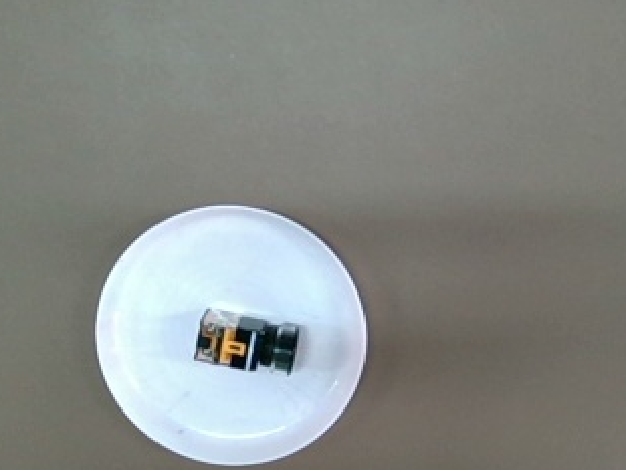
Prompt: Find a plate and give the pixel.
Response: column 182, row 400

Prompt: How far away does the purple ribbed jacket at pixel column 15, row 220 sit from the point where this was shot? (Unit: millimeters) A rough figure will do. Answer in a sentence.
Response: I don't see any purple ribbed jacket in this image.

